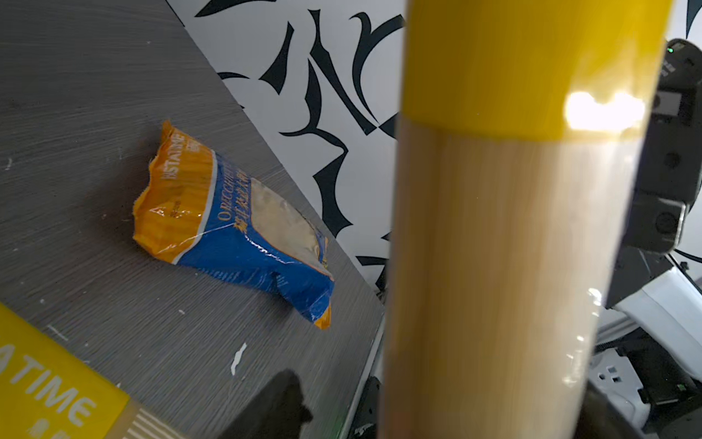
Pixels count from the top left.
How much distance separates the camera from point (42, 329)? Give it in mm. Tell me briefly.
Approximately 324 mm.
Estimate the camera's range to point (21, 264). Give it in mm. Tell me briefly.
332 mm.
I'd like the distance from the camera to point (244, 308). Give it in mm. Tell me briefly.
Around 469 mm.
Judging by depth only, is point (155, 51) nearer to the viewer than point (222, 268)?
nope
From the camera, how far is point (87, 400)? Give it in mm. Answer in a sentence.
I'd estimate 301 mm.
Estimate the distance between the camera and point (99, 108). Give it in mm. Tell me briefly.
Depth: 445 mm.
